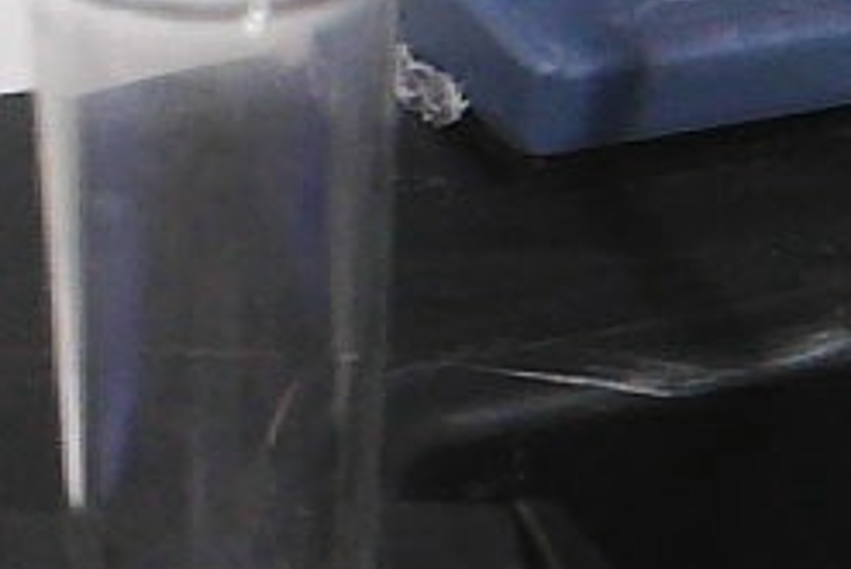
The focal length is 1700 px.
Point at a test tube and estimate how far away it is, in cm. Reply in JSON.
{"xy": [215, 5], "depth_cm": 8.5}
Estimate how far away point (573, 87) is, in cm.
54.8
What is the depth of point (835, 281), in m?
0.532
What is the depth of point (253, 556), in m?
0.093
